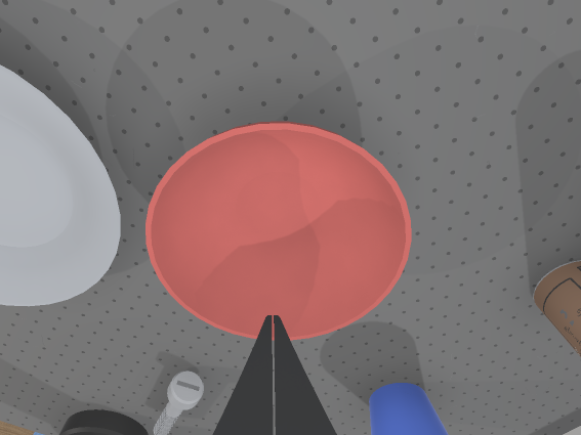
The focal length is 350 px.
the depth at the bowl seen at (278, 229)?
Depth: 240 millimetres.

the depth at the bolt seen at (180, 398)?
Depth: 301 millimetres.

the depth at the plate seen at (0, 184)?
Depth: 218 millimetres.

the depth at the spot at (391, 95)?
Depth: 198 millimetres.

the depth at the spot at (534, 35)?
Depth: 184 millimetres.

the depth at the spot at (439, 360)?
Depth: 322 millimetres.

